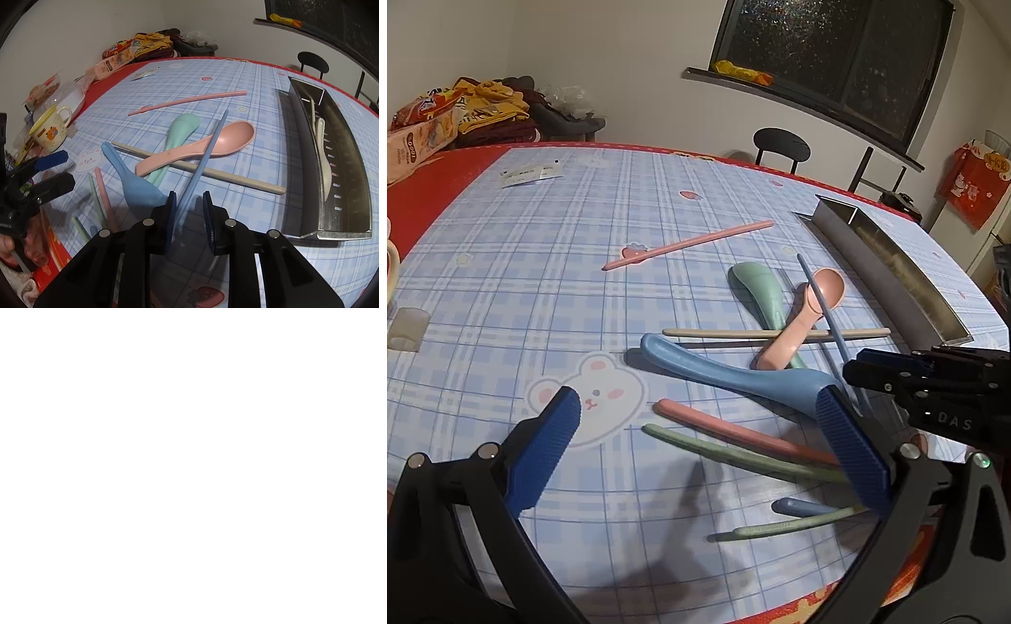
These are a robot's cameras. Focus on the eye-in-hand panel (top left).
Please compare pixel (172,205) and the blue chopstick at (205,157) and say which is nearer to the camera.
pixel (172,205)
Give the 3D distance separating the blue chopstick at (205,157) and the table at (237,78). (Unit: meters) Number only.
0.251
How far back from the lens is the table at (237,78)? (Unit: meters) Number only.
0.289
What's the 3D distance pixel (279,185) to pixel (200,82)? (Unit: meters) Number only.
0.264
I'm trying to tell which is farther from the camera, pixel (200,82) or pixel (271,218).
pixel (200,82)
ok so pixel (279,185) and pixel (70,135), which one is further away from the camera in this shot
pixel (70,135)
Report the point-to-point distance between pixel (202,53) and pixel (172,205). (Unit: meters) Number only.
1.036
distance from camera to pixel (202,53)? (Unit: meters) Number only.
0.810
